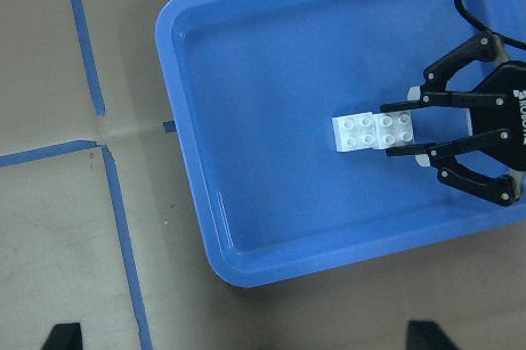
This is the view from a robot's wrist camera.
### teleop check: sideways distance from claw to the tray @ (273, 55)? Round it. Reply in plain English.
The TCP must translate sideways to align with the tray @ (273, 55), by 5 centimeters to the right.

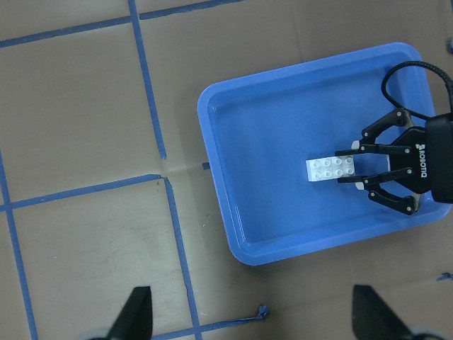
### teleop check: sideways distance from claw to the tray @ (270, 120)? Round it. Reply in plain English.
The TCP must translate sideways to align with the tray @ (270, 120), by 5 centimeters to the right.

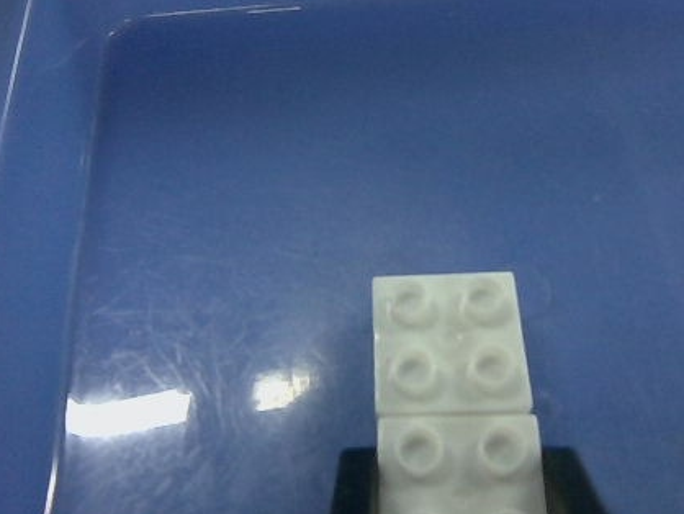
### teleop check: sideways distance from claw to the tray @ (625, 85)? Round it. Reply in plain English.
The TCP must translate sideways to align with the tray @ (625, 85), by 6 centimeters to the right.

